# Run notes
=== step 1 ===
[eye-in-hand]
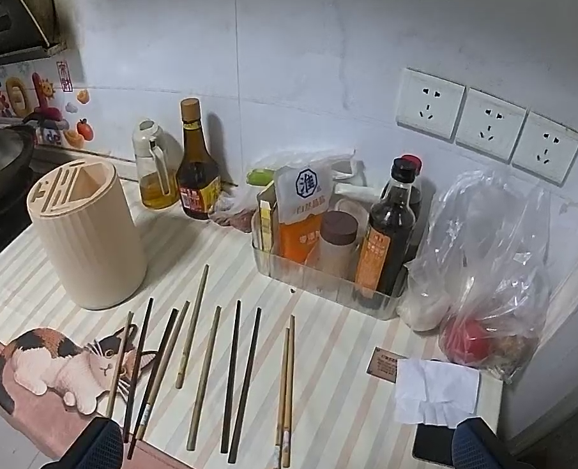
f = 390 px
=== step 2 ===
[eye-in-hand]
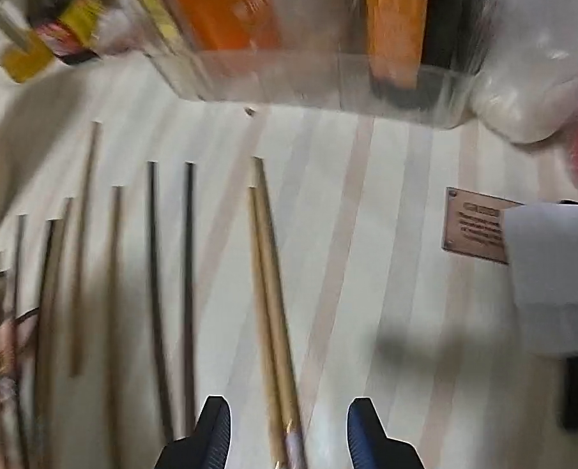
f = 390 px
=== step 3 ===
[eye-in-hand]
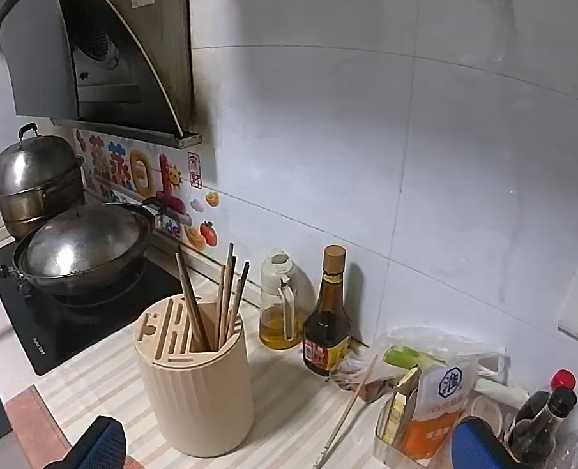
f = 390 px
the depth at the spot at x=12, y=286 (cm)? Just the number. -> 89.3
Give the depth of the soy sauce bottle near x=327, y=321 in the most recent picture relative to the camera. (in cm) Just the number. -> 62.4
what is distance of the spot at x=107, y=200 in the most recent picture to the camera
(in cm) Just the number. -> 125.7
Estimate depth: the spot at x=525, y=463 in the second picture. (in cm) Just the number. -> 16.6
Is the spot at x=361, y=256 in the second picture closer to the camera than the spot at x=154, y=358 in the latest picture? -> Yes.
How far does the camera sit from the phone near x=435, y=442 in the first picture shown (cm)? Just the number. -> 43.6
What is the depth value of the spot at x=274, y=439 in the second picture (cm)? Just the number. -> 19.5
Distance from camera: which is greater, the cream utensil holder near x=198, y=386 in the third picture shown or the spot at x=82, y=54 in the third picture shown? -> spot at x=82, y=54 in the third picture shown
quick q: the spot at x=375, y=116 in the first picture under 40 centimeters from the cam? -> No.
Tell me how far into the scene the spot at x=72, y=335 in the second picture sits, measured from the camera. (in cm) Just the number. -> 24.3
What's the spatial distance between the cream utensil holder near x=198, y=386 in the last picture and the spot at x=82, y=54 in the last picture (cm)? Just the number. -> 78.6
